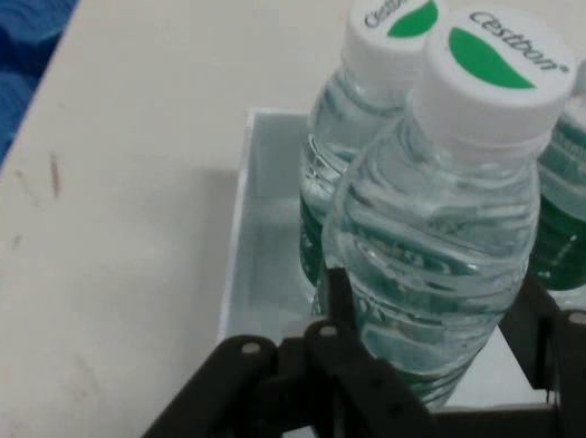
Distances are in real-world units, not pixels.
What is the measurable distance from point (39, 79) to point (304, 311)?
301 mm

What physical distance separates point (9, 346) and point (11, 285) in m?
0.036

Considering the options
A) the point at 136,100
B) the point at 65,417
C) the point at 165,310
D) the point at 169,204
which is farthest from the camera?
the point at 136,100

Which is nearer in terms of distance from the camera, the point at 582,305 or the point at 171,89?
the point at 582,305

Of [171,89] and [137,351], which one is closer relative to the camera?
[137,351]

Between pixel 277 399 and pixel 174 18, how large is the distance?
408mm

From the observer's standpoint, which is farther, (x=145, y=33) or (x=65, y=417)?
(x=145, y=33)

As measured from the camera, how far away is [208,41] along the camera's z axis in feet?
1.579

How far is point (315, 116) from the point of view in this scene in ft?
0.828

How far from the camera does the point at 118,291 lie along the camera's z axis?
0.377 m

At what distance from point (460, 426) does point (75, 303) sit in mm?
298

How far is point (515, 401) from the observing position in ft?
1.115

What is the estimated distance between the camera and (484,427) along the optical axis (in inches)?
4.47

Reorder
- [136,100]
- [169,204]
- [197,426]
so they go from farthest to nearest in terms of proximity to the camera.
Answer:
[136,100] → [169,204] → [197,426]

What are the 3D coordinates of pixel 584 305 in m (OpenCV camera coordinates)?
(0.157, 0.047, 0.362)

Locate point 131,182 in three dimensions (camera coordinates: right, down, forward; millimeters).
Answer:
(-98, -22, 416)

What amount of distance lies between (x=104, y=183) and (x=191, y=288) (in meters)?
0.092

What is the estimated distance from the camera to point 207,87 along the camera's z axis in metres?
0.458

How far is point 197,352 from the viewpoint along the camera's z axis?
1.174 feet

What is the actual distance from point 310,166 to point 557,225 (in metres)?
0.114

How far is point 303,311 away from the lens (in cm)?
36.3

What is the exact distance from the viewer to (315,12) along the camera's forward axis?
49.8cm

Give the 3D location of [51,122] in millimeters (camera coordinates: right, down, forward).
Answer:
(-154, -62, 441)
